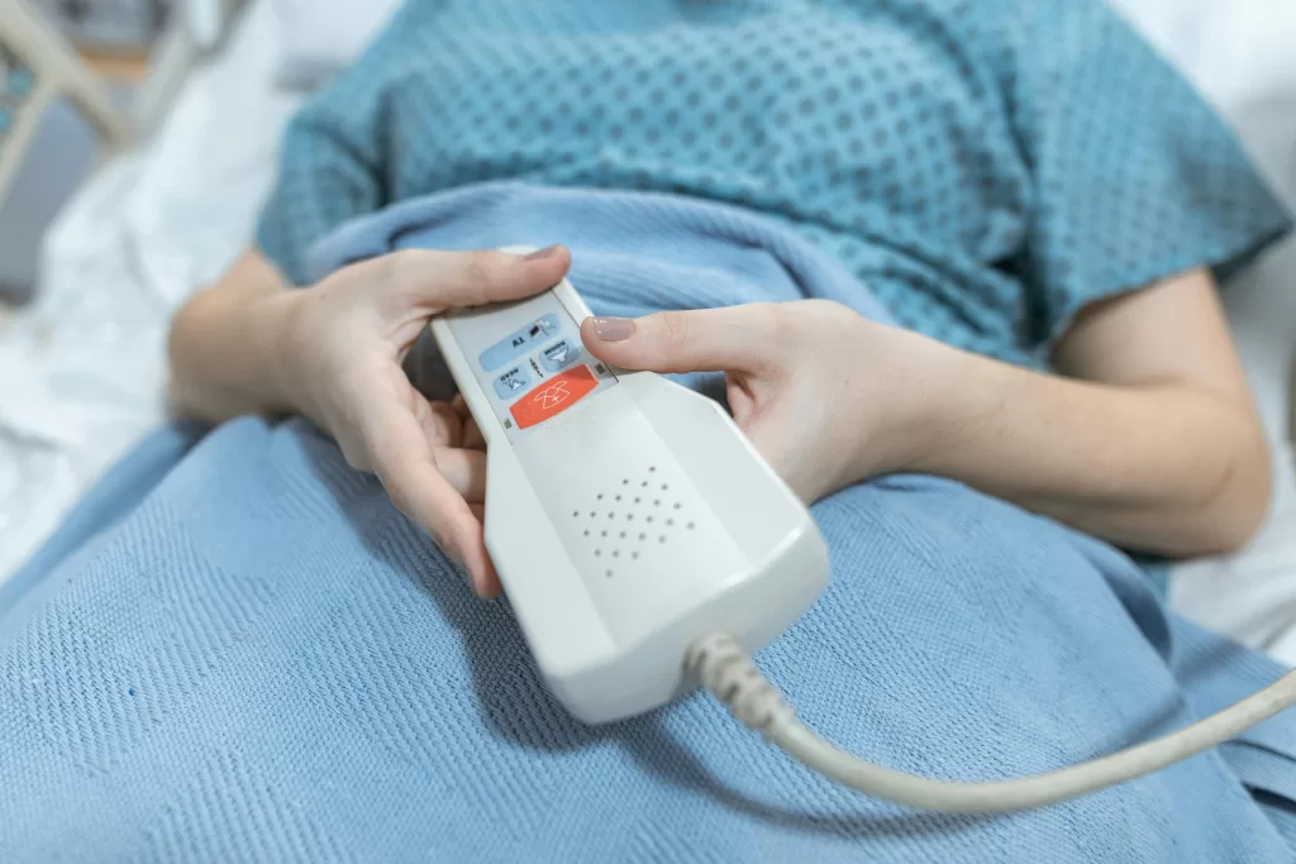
Would you say the white plastic remote is wider than 2 inches? (yes/no)
yes
Can you tell whether the cable connector at (739, 685) is broader than 1 inch? (yes/no)
no
What's the as-the-crow-flies distance from the white plastic remote at (623, 509) to the cable connector at (739, 685) (inches)? Roughly is fine.
3
